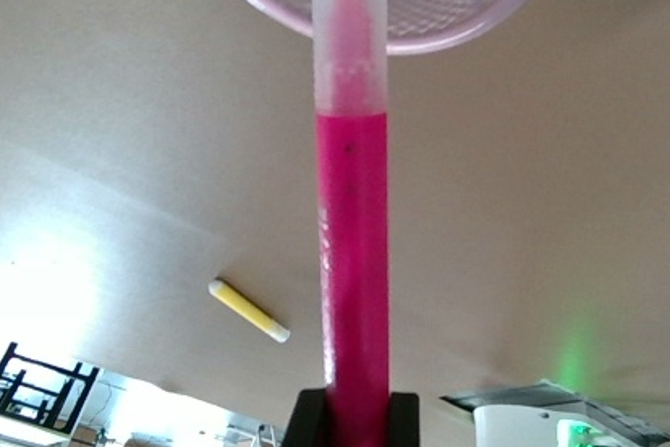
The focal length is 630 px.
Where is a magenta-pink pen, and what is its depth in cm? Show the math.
Position in the image: (348, 250)
Edge pixels: (320, 218), (388, 218)
Apparent span = 388 − 320 = 68 px
True span ≈ 1.5 cm
Depth = focal length × true span / apparent span = 630 × 1.5 / 68 = 13.9 cm
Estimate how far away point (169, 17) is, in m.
0.321
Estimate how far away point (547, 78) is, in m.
0.303
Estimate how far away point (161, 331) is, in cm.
82.6
